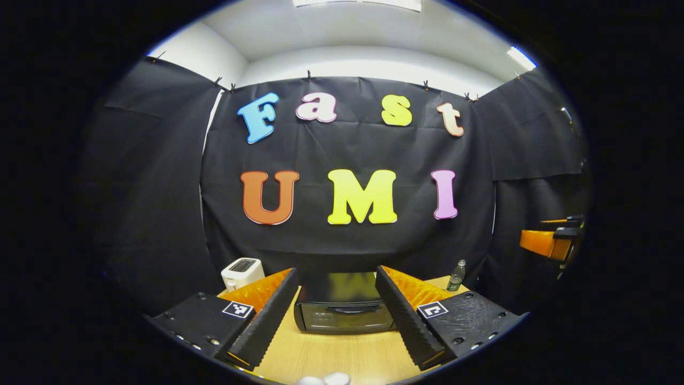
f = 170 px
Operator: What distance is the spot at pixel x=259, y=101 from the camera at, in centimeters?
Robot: 84.2 cm
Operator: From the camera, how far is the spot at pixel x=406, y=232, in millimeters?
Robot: 792 mm
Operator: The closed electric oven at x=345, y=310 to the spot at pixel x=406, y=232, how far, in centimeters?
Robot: 56.4 cm
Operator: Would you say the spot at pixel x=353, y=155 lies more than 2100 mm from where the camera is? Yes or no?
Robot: no
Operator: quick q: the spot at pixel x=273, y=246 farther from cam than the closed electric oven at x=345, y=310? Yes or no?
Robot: yes
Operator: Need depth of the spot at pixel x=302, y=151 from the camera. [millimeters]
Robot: 835 mm
